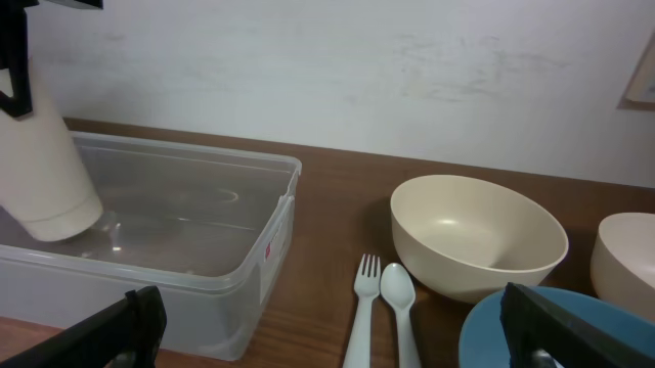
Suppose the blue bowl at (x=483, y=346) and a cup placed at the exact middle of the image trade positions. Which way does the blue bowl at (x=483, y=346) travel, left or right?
left
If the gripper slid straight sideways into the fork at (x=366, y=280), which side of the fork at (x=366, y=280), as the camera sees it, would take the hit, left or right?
left
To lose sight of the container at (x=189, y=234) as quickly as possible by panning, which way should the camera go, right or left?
right
